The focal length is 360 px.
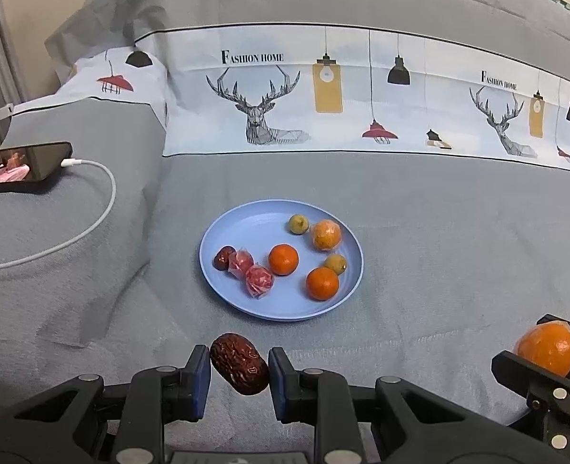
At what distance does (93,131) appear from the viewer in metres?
0.406

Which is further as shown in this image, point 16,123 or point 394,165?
point 394,165

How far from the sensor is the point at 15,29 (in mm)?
689

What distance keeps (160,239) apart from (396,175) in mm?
425

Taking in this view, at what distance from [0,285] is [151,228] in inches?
10.90

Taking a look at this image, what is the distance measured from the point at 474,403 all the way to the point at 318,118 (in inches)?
23.87

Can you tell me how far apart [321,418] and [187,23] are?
74.6 cm

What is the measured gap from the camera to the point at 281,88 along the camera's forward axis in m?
0.716

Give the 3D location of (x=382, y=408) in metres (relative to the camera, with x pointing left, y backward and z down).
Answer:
(-0.028, -0.087, 0.048)

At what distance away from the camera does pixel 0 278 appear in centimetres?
21.5

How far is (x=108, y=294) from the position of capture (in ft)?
0.967

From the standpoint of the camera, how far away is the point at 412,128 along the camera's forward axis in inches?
29.40

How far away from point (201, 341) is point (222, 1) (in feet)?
2.114

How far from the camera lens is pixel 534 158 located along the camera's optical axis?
739 mm

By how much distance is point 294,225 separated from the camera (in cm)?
48.1

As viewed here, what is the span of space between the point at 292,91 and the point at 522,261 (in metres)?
0.552

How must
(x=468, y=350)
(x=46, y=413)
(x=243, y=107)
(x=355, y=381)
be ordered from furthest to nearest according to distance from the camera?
(x=243, y=107), (x=468, y=350), (x=355, y=381), (x=46, y=413)

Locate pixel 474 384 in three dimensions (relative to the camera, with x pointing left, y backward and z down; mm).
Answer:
(-221, -333, 163)

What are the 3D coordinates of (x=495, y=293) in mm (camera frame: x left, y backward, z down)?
(-301, -432, 76)

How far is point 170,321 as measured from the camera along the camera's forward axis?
0.354 meters

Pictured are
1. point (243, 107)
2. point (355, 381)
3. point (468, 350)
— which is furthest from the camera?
point (243, 107)

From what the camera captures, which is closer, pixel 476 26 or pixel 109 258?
pixel 109 258

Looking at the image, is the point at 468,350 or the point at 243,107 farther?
the point at 243,107
